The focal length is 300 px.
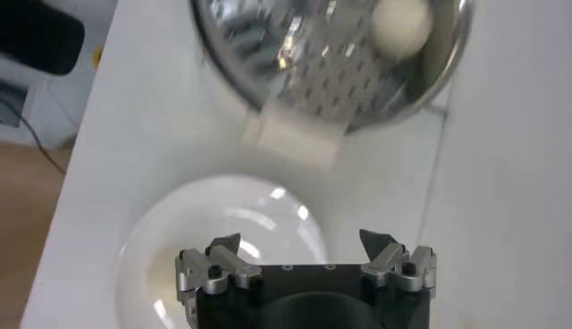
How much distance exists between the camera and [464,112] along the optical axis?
57.6 cm

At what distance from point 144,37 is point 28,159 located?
0.928m

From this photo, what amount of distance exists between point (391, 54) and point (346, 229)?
0.302m

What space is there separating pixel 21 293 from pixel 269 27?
4.288ft

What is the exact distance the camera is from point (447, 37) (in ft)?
1.102

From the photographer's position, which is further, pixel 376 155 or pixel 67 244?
pixel 376 155

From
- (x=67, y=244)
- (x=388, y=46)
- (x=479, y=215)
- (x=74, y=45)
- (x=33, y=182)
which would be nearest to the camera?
(x=388, y=46)

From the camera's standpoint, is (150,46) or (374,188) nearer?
(150,46)

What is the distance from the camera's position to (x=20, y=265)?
1025 mm

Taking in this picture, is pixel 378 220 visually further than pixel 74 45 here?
No

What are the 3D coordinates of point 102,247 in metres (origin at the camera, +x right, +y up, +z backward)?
(-0.257, -0.107, -0.403)

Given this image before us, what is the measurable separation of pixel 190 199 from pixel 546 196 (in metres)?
0.503

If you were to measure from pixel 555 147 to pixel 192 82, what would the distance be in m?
0.533

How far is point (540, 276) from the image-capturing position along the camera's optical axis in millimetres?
384

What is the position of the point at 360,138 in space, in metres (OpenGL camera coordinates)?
(0.130, 0.057, -0.532)

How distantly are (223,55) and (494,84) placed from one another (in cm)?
50.7

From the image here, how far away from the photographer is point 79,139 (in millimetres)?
395

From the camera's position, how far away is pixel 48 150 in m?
0.992

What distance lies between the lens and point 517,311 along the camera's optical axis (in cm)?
39.5

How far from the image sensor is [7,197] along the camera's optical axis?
1008 millimetres

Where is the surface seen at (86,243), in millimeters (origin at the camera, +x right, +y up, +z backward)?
(-276, -100, -398)

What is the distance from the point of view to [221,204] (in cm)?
44.6

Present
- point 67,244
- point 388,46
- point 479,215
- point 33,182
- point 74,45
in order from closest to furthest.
point 388,46, point 67,244, point 479,215, point 74,45, point 33,182
